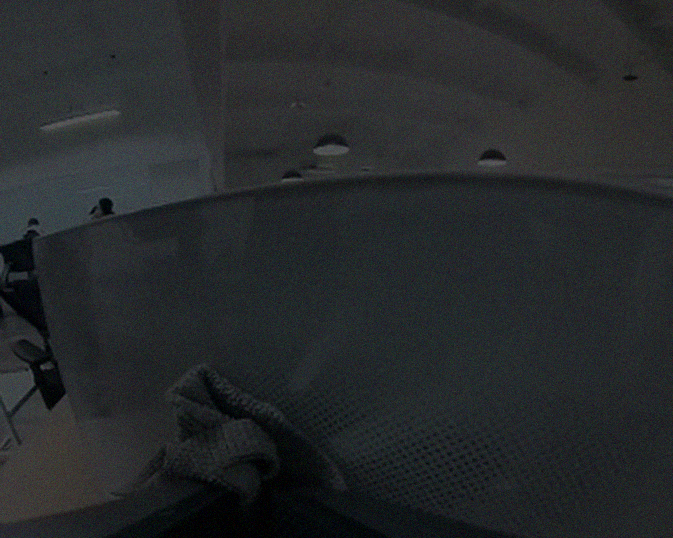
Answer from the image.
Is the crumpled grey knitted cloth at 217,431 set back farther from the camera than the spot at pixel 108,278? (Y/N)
N.
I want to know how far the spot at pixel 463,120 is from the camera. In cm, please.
607.9
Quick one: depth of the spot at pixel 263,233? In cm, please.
10.0
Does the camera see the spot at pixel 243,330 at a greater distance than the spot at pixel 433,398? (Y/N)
Y.
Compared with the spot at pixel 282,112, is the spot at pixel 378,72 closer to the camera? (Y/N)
Y.
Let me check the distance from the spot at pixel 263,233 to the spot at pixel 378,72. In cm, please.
545.4
